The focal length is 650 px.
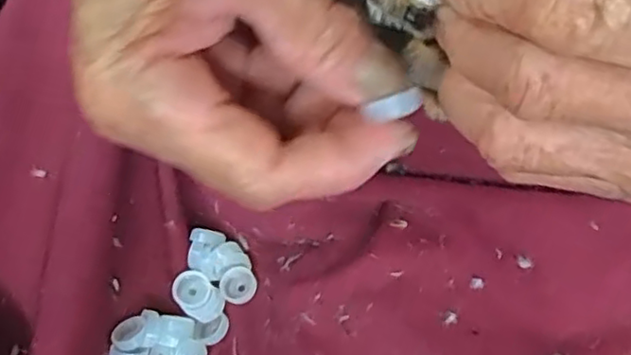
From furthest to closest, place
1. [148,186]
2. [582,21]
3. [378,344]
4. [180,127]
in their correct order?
[148,186] → [378,344] → [180,127] → [582,21]

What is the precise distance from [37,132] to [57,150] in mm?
13

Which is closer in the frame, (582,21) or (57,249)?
(582,21)

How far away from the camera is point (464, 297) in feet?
0.83

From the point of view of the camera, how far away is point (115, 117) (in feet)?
0.52

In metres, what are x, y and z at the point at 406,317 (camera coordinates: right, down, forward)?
(0.034, 0.054, 0.246)

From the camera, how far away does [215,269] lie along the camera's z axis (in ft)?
0.96

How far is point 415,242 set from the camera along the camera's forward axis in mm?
253

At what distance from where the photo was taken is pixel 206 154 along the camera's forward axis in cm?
16.2

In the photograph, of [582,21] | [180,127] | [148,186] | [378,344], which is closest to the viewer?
[582,21]

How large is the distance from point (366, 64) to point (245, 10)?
0.04 metres

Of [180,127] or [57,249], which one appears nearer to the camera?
[180,127]

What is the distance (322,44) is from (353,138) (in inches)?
1.02

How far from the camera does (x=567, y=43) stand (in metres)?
0.13

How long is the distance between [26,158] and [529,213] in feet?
0.69

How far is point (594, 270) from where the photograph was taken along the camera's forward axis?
24.7 centimetres

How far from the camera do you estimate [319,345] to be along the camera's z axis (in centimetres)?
24.8

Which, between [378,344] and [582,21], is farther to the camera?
[378,344]

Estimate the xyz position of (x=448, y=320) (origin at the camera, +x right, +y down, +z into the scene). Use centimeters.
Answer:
(5.1, 5.5, 24.7)

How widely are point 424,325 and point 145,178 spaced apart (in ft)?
0.46

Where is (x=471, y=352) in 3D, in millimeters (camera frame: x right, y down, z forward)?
(58, 65, 240)

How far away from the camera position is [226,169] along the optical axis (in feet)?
0.54

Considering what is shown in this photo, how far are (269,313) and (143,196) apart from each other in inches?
3.13
